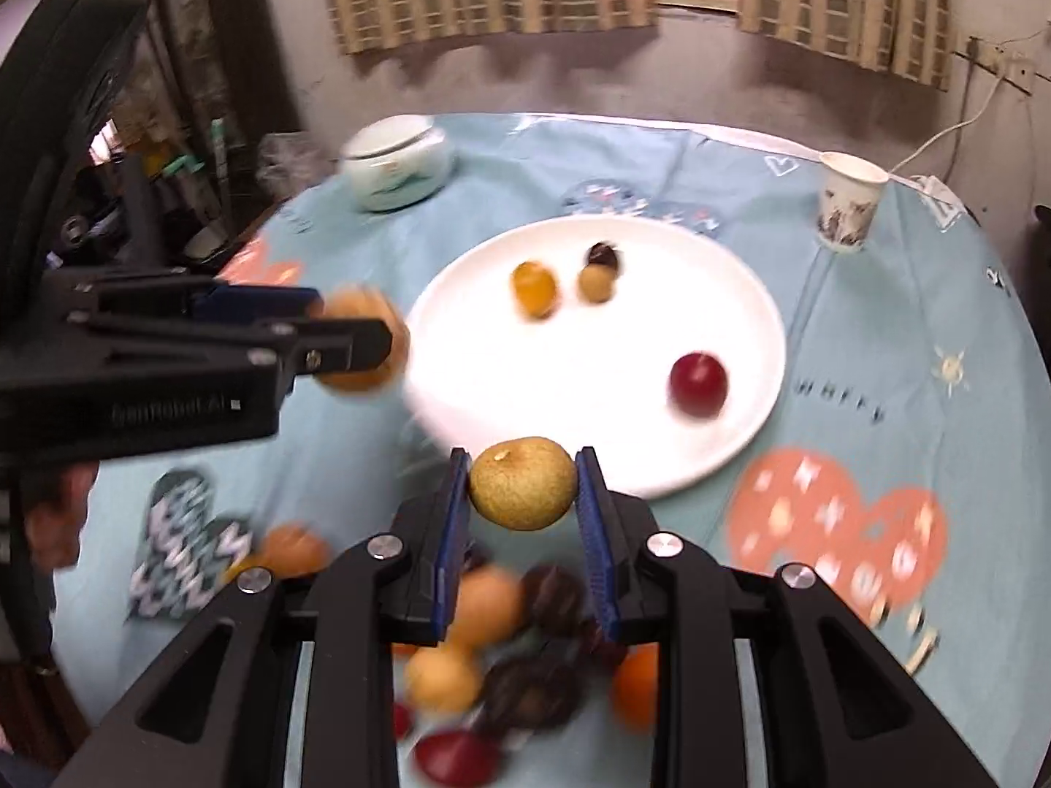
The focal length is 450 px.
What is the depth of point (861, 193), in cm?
29.5
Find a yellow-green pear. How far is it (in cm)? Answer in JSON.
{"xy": [523, 483], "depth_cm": 10.4}
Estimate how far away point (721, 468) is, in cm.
23.9
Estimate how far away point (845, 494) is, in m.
0.207
